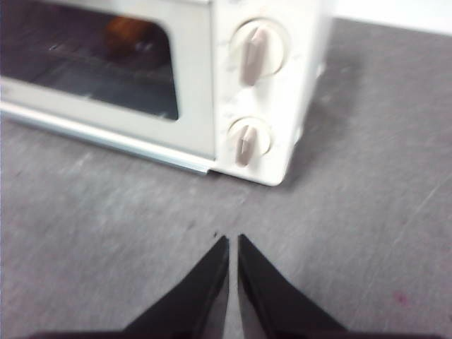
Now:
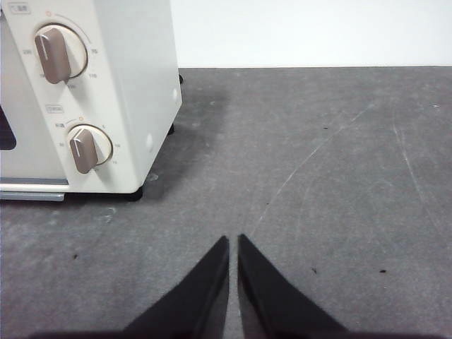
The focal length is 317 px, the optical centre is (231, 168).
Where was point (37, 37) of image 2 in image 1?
[248, 43]
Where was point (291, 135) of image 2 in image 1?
[435, 137]
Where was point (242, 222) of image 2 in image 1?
[376, 240]
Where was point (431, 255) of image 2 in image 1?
out of view
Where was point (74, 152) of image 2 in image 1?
[239, 149]
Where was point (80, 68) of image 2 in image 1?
[273, 69]
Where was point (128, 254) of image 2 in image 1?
[263, 246]
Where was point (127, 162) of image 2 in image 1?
[280, 160]
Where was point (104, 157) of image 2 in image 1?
[260, 152]
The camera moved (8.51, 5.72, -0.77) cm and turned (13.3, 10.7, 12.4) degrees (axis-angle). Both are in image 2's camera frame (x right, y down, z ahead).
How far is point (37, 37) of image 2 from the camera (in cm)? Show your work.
Same point in image 1: (248, 43)
Lens distortion: small
Corrected for the turn = (248, 43) rotated by (-13.3, -10.7, -12.4) degrees = (171, 126)
Disparity in x = 171 - 37 = 134 px
Pixels from centre = 171 - 231 = -60 px
Depth = (focal length * move right - pixels from centre * move ahead) / disparity = (317 * 8.51 - (-60) * (-0.77)) / 134 = (2697.67 - 46.2) / 134 = 2651.47 / 134 = 19.8 cm
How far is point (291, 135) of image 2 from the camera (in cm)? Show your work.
Same point in image 1: (435, 137)
Lens distortion: small
Corrected for the turn = (435, 137) rotated by (-13.3, -10.7, -12.4) degrees = (356, 177)
Disparity in x = 356 - 291 = 65 px
Pixels from centre = 356 - 231 = 125 px
Depth = (focal length * move right - pixels from centre * move ahead) / disparity = (317 * 8.51 - 125 * (-0.77)) / 65 = (2697.67 - (-96.25)) / 65 = 2793.92 / 65 = 43.0 cm
